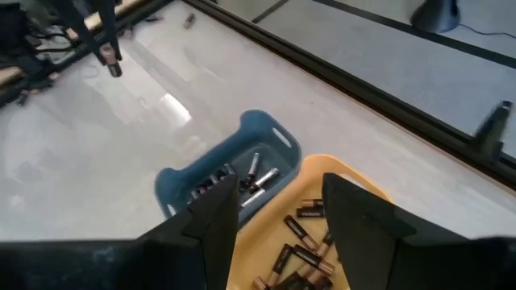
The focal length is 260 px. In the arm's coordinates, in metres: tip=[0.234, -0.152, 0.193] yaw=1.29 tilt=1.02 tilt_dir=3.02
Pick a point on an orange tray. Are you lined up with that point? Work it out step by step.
Orange tray: at (300, 241)
Spot straight below the gripper: (312, 273)
Error right in the image ≈ -0.008 m
Error up in the image ≈ 0.032 m
Image right, in the arm's axes = (cos(yaw), sin(yaw)) = (cos(1.29), sin(1.29)) = (0.277, 0.961)
Image up, in the arm's axes = (-sin(yaw), cos(yaw)) = (-0.961, 0.277)
Move = error right × image right + error up × image up = -0.008 × (0.277, 0.961) + 0.032 × (-0.961, 0.277) = (-0.033, 0.001) m
New position = tip + move = (0.234, -0.152) + (-0.033, 0.001) = (0.201, -0.151) m
Distance to move = √((-0.033)² + 0.001²) = 0.033 m
Lined up (within 0.02 m)? 0.033 ≥ 0.02, so no
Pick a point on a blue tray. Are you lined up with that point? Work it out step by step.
Blue tray: at (251, 179)
Spot straight below the gripper: (312, 273)
Error right in the image ≈ -0.060 m
Error up in the image ≈ 0.107 m
Image right, in the arm's axes = (cos(yaw), sin(yaw)) = (cos(1.29), sin(1.29)) = (0.277, 0.961)
Image up, in the arm's axes = (-sin(yaw), cos(yaw)) = (-0.961, 0.277)
Move = error right × image right + error up × image up = -0.060 × (0.277, 0.961) + 0.107 × (-0.961, 0.277) = (-0.119, -0.028) m
New position = tip + move = (0.234, -0.152) + (-0.119, -0.028) = (0.115, -0.180) m
Distance to move = √((-0.119)² + (-0.028)²) = 0.122 m
Lined up (within 0.02 m)? 0.122 ≥ 0.02, so no
